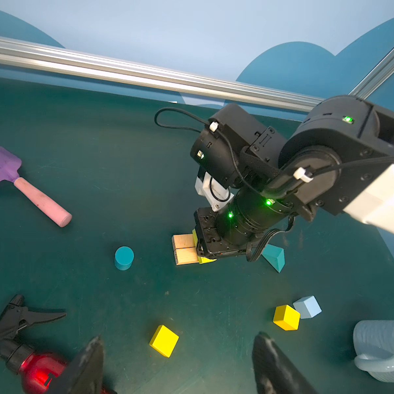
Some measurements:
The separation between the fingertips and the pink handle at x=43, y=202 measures 35.3 cm.
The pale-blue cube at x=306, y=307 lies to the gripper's right.
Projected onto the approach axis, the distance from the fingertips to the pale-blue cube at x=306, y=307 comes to 23.9 cm.
